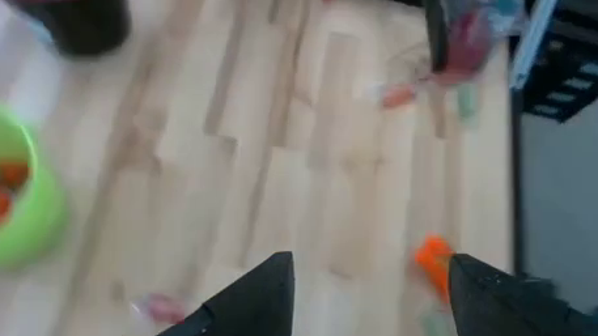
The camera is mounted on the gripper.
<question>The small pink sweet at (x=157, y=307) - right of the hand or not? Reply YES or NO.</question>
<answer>NO</answer>
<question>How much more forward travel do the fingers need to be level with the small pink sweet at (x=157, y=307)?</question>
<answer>Approx. 27.9 cm.</answer>
